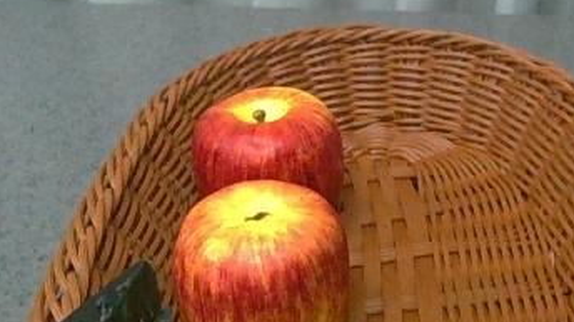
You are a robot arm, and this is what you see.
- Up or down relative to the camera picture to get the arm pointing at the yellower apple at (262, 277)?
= down
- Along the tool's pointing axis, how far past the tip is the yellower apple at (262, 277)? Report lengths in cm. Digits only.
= 9.3
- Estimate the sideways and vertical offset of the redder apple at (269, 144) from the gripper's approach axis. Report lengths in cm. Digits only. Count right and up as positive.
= (-5.0, -7.9)
